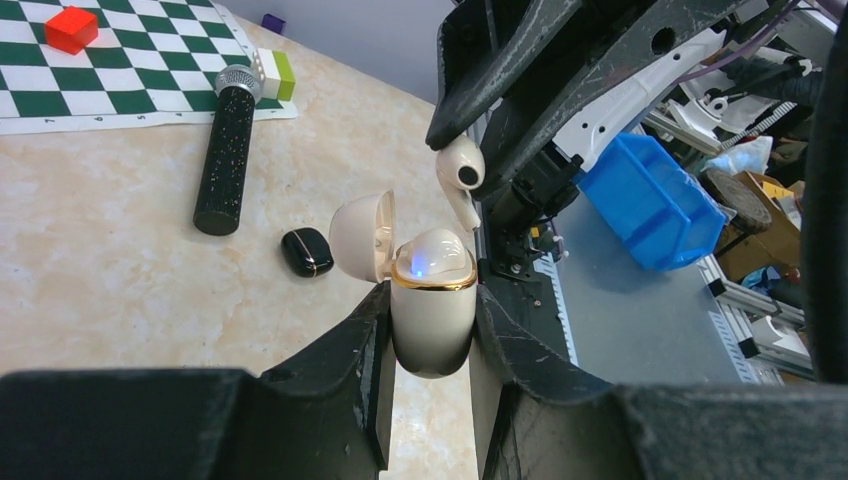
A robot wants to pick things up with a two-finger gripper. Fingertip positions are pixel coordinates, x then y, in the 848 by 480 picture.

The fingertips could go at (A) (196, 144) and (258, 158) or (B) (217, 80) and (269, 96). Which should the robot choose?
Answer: A

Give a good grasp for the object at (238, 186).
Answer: [[197, 147], [256, 159]]

